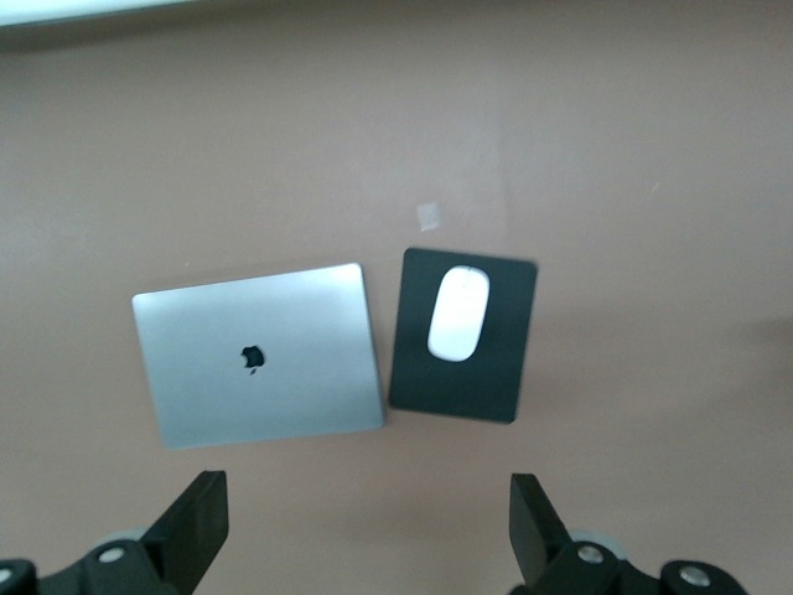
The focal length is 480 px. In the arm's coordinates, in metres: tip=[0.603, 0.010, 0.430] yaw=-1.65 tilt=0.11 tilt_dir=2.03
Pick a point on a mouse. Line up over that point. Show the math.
Mouse: at (464, 291)
Where the gripper would land: (426, 301)
Error right in the picture ≈ 0.046 m
Error up in the picture ≈ 0.013 m
Picture right, in the arm's axes = (cos(yaw), sin(yaw)) = (cos(-1.65), sin(-1.65)) = (-0.079, -0.997)
Picture up, in the arm's axes = (-sin(yaw), cos(yaw)) = (0.997, -0.079)
Move = error right · picture right + error up · picture up = 0.046 · (-0.079, -0.997) + 0.013 · (0.997, -0.079) = (0.009, -0.047) m
New position = tip + move = (0.603, 0.010) + (0.009, -0.047) = (0.612, -0.037) m
Distance to move = √(0.009² + (-0.047)²) = 0.048 m
Lined up to begin with (within 0.02 m)? 0.048 ≥ 0.02, so no
